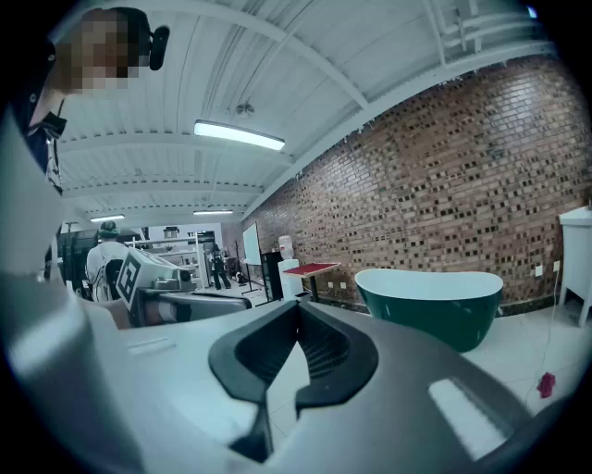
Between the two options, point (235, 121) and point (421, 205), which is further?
point (235, 121)

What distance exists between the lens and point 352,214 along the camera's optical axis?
5.689ft

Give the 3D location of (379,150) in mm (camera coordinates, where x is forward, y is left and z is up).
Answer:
(1354, -932, 980)

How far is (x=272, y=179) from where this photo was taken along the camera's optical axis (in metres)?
3.328

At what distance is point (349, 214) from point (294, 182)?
130.7 cm

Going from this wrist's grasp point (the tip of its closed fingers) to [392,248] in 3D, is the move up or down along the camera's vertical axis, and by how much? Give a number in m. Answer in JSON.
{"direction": "down", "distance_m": 0.102}

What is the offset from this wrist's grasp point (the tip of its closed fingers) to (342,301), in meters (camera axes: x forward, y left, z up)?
(1.852, -0.662, -0.960)

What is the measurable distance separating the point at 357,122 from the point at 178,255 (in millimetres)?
5161

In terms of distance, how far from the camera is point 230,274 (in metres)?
4.266

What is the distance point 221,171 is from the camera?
2589 mm

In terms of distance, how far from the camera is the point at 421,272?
1131 mm

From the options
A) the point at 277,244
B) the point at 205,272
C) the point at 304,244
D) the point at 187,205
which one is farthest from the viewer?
the point at 205,272

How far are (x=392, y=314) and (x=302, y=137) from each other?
8.742ft

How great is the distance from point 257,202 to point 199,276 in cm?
288.9

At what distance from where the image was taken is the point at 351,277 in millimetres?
1816

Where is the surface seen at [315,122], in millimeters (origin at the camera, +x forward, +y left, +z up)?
(1809, -251, 1722)

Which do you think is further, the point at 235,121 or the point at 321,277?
the point at 321,277

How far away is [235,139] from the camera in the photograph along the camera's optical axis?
143.0cm

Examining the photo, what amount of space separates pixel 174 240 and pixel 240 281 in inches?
95.10

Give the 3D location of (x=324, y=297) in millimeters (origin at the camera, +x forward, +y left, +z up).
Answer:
(2244, -419, -1072)

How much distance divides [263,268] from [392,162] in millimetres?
2764

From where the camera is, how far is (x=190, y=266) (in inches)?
135.03

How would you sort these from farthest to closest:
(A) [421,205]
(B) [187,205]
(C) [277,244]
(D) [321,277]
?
(B) [187,205], (C) [277,244], (D) [321,277], (A) [421,205]

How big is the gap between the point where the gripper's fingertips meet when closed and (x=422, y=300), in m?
1.044

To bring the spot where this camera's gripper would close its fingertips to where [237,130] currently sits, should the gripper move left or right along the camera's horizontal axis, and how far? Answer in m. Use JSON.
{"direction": "left", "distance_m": 0.708}

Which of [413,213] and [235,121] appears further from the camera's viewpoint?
[235,121]

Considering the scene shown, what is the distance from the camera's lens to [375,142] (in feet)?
4.503
